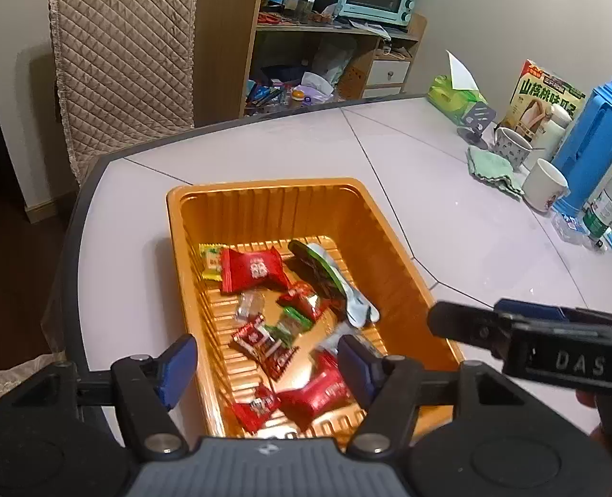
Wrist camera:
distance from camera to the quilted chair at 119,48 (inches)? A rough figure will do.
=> 31
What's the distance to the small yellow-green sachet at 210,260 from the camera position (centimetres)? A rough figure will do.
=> 34
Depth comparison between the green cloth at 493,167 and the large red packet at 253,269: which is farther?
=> green cloth
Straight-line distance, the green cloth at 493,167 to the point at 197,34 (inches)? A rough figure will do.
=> 42
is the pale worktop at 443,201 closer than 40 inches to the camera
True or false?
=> true
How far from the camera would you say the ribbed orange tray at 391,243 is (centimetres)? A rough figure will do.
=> 35
